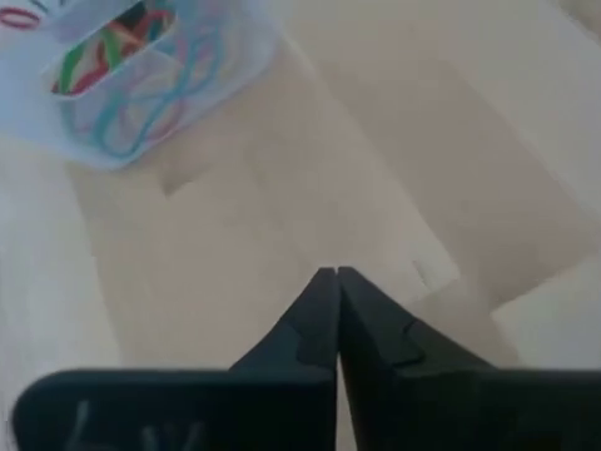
What's the camera's distance to the spot at (586, 92)?
[1] 13 inches
[2] 6 inches
Answer: [2] 6 inches
Depth reading at the spot at (65, 214)?
[1] 4 inches
[2] 8 inches
Answer: [2] 8 inches
In terms of distance to the camera, which is greater: the spot at (291, 326) or the spot at (157, 277)?
[1] the spot at (157, 277)
[2] the spot at (291, 326)
Answer: [1] the spot at (157, 277)
Check the photo: how much farther is the spot at (264, 236) than the spot at (478, 233)? Roughly is fine.
Answer: 1 inch
What is the depth value of the spot at (120, 226)?
[1] 6 inches
[2] 8 inches
Answer: [2] 8 inches
